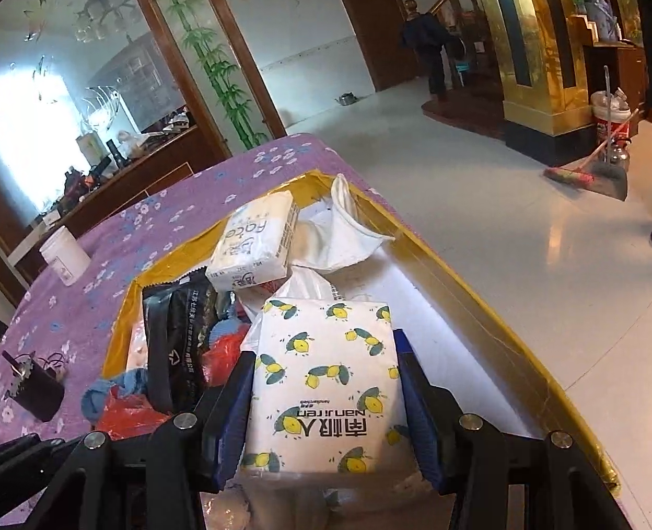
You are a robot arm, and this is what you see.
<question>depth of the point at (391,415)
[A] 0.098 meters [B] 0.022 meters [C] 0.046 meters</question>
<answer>[A] 0.098 meters</answer>
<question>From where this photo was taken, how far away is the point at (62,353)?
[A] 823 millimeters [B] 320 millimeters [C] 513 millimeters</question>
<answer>[B] 320 millimeters</answer>
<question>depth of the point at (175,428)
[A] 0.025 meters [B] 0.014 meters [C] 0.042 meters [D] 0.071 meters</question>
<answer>[D] 0.071 meters</answer>
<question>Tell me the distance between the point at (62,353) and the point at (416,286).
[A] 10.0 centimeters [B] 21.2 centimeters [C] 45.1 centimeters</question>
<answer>[C] 45.1 centimeters</answer>
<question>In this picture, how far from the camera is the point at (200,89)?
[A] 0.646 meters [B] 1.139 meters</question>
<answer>[B] 1.139 meters</answer>
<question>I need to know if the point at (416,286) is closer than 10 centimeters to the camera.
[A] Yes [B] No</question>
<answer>[B] No</answer>
